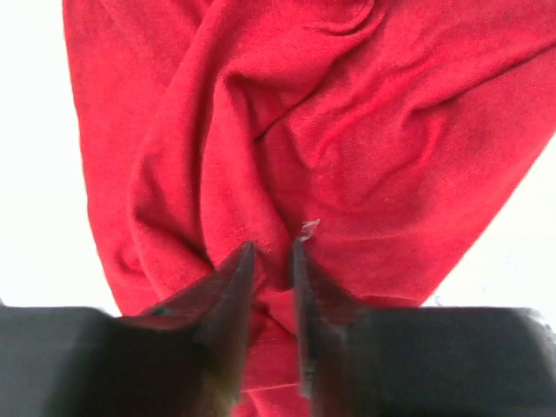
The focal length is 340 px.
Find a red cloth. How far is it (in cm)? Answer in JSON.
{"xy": [391, 121], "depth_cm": 14.4}
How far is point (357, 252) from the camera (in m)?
0.166
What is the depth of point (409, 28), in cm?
13.6
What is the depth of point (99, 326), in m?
0.033
